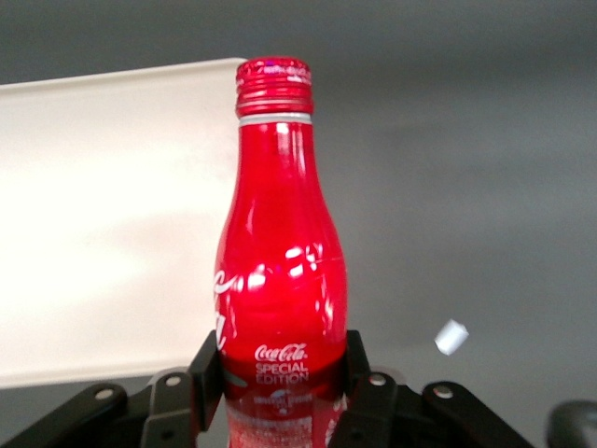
What's nearer the camera in this picture, the bottle or the small white scrap?

bottle

How broad is the small white scrap (inches)? Digits only.

1.3

